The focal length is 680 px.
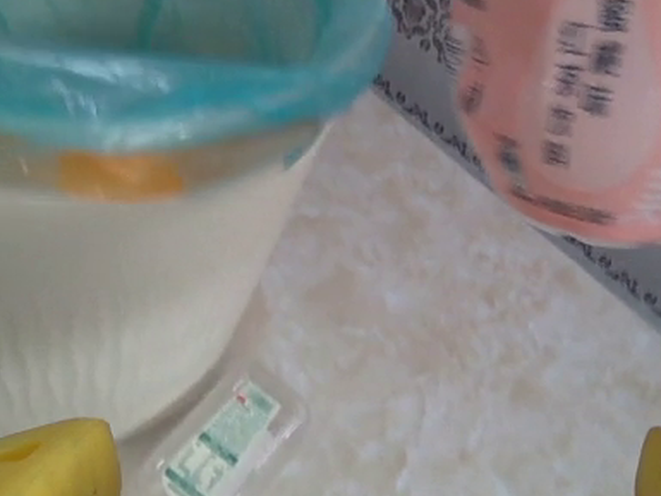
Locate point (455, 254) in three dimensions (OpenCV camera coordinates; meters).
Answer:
(0.115, 0.006, 0.614)

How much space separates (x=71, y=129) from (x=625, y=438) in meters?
0.51

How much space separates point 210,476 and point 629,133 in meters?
0.33

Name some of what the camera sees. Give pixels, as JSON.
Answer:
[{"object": "clear bottle", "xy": [224, 438]}]

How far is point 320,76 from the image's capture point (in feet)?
0.76

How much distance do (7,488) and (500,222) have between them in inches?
24.31

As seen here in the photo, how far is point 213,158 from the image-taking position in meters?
0.22

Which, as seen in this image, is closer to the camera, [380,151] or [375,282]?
[375,282]

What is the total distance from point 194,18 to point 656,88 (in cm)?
35.9

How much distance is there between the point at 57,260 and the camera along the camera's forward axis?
0.24 meters

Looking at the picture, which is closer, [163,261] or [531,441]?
[163,261]

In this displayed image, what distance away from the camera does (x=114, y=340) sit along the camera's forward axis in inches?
12.35

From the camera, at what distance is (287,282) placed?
54.9 centimetres

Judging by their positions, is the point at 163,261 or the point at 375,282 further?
the point at 375,282

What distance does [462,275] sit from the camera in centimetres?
60.2

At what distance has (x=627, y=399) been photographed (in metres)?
0.57

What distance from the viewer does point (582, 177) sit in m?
0.13

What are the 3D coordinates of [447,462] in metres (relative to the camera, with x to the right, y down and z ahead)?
(0.084, 0.153, 0.489)
